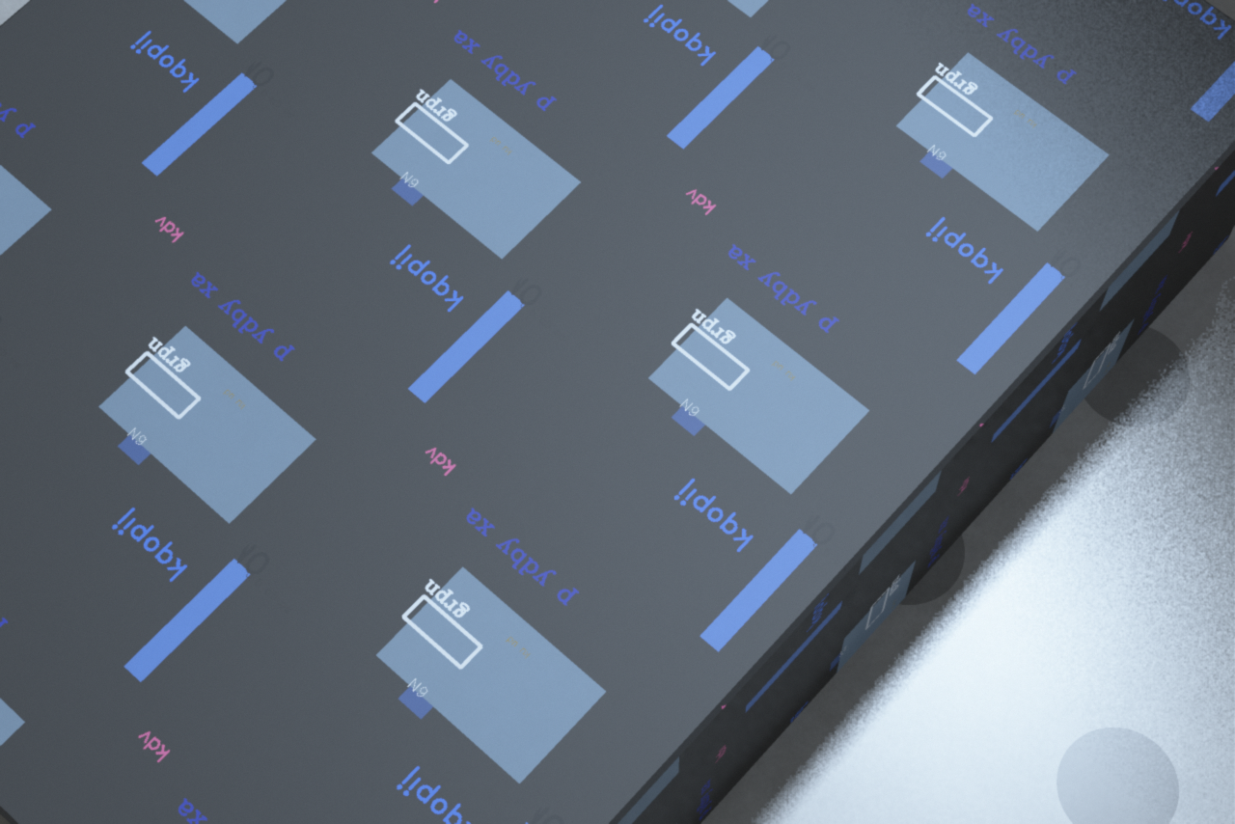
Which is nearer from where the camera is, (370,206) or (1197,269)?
(370,206)

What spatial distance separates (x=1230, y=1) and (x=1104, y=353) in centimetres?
8.7

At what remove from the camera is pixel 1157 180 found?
1.166 ft

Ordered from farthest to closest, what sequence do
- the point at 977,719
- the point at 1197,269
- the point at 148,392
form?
the point at 1197,269, the point at 977,719, the point at 148,392

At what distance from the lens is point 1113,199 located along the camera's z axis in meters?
0.354

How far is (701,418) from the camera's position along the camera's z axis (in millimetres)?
341

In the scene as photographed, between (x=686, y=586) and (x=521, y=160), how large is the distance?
72 millimetres

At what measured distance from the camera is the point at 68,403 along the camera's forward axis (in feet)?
1.127

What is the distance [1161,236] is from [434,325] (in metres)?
0.109

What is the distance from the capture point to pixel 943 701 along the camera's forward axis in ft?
1.253

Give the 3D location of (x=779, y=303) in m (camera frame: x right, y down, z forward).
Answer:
(0.024, -0.016, 0.348)

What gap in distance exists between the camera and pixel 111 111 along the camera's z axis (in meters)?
0.363

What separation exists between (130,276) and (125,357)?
13mm

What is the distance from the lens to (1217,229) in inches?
15.60

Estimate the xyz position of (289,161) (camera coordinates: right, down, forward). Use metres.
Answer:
(-0.049, -0.038, 0.359)

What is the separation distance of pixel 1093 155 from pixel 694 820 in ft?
0.387

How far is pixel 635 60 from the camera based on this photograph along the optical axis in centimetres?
36.5

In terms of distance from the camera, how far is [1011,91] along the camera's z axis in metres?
0.362

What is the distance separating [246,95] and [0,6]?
0.318 feet

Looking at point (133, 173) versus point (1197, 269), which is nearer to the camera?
point (133, 173)

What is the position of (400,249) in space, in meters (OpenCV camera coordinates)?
(-0.032, -0.024, 0.353)

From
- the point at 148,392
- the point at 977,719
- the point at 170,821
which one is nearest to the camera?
the point at 170,821
